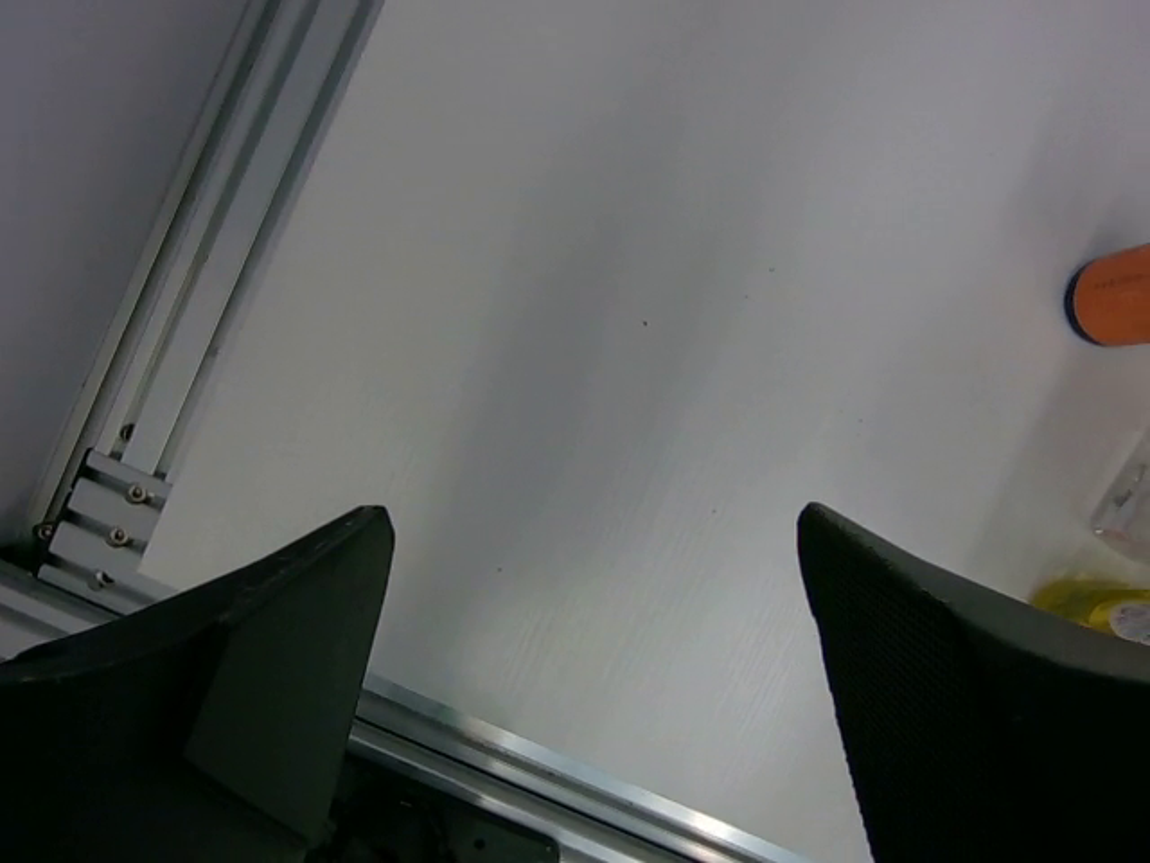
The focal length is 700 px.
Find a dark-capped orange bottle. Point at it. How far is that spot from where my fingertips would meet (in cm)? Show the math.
Where the fingertips would meet: pixel (588, 523), depth ≈ 14.9 cm
Dark-capped orange bottle: pixel (1107, 292), depth ≈ 40.0 cm
Ahead = object depth - fingertip depth = 40.0 - 14.9 = 25.1 cm
Right of the fingertips ≈ 30.1 cm
Down from the fingertips ≈ -10.0 cm
Distance = √(ahead² + right² + down²) = √(25.1² + 30.1² + (-10.0)²) = 40.4 cm
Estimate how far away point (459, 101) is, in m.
0.422
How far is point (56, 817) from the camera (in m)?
0.062
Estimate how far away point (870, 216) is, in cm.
42.7
